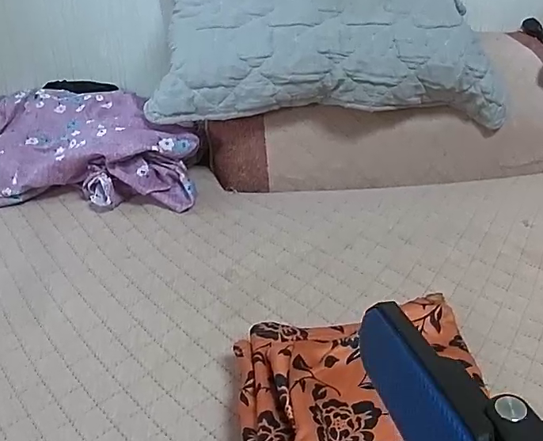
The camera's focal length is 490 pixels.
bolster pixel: (391,146)
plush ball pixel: not visible
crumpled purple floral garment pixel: (74,150)
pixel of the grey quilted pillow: (320,43)
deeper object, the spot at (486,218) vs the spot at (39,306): the spot at (486,218)
